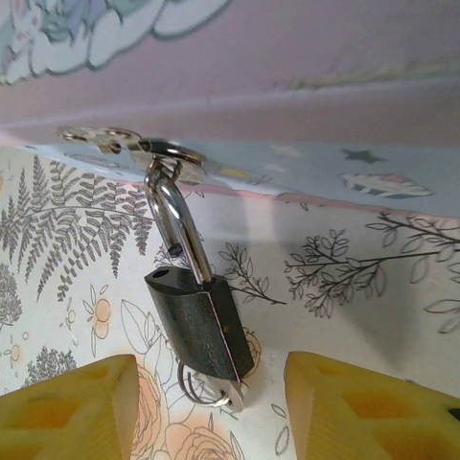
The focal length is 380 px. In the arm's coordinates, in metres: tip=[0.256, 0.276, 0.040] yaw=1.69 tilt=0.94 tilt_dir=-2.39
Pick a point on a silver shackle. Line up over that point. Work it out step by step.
Silver shackle: pixel (168, 203)
Going straight down, the gripper lands at: (246, 367)
Offset right in the image ≈ -0.002 m
Offset up in the image ≈ 0.042 m
Image right, in the arm's axes = (cos(yaw), sin(yaw)) = (cos(1.69), sin(1.69)) = (-0.119, 0.993)
Image up, in the arm's axes = (-sin(yaw), cos(yaw)) = (-0.993, -0.119)
Move = offset right * image right + offset up * image up = -0.002 * (-0.119, 0.993) + 0.042 * (-0.993, -0.119) = (-0.041, -0.007) m
New position = tip + move = (0.256, 0.276) + (-0.041, -0.007) = (0.215, 0.269) m
Distance to move = sqrt((-0.041)^2 + (-0.007)^2) = 0.042 m
Lined up before moving (within 0.02 m)? 0.042 >= 0.02, so no
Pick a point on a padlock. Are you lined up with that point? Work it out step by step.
Padlock: pixel (193, 299)
Going straight down, the gripper lands at: (246, 367)
Offset right in the image ≈ -0.006 m
Offset up in the image ≈ 0.019 m
Image right, in the arm's axes = (cos(yaw), sin(yaw)) = (cos(1.69), sin(1.69)) = (-0.119, 0.993)
Image up, in the arm's axes = (-sin(yaw), cos(yaw)) = (-0.993, -0.119)
Move = offset right * image right + offset up * image up = -0.006 * (-0.119, 0.993) + 0.019 * (-0.993, -0.119) = (-0.018, -0.008) m
New position = tip + move = (0.256, 0.276) + (-0.018, -0.008) = (0.238, 0.268) m
Distance to move = sqrt((-0.018)^2 + (-0.008)^2) = 0.01970 m
Lined up (within 0.02 m)? 0.01970 < 0.02, so yes
